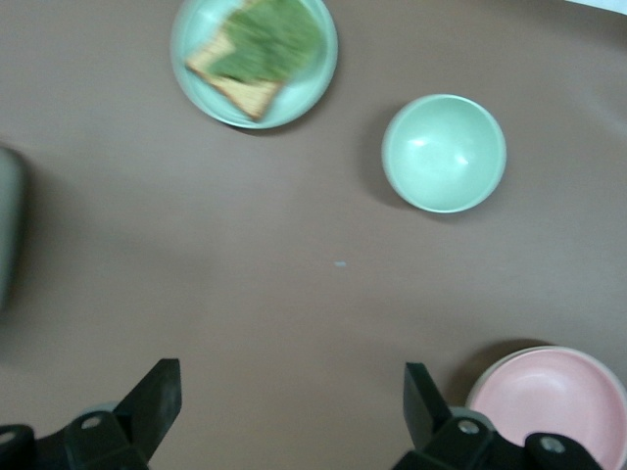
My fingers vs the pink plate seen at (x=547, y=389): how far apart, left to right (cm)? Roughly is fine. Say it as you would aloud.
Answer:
right: thirty centimetres
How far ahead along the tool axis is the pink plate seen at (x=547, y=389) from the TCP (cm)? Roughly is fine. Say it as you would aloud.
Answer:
twenty-nine centimetres
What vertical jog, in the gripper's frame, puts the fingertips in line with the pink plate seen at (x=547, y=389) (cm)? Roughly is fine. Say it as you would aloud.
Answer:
down: fifteen centimetres
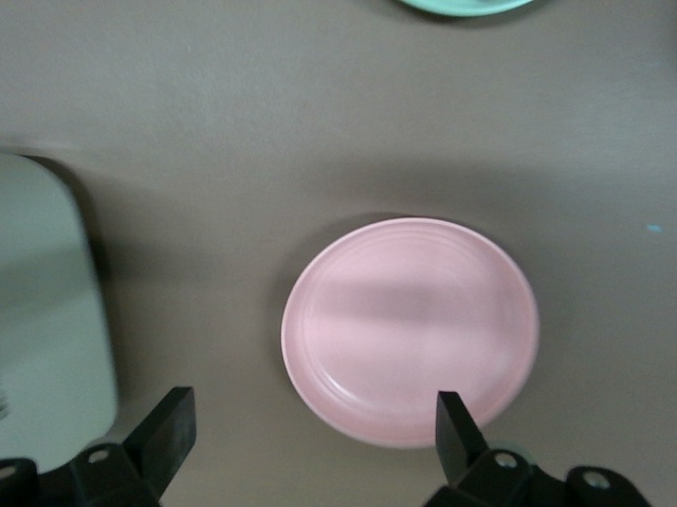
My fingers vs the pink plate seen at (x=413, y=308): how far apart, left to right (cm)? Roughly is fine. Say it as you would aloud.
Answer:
right: seven centimetres
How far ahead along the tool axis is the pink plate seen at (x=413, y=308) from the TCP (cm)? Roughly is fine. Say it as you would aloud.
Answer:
seventeen centimetres
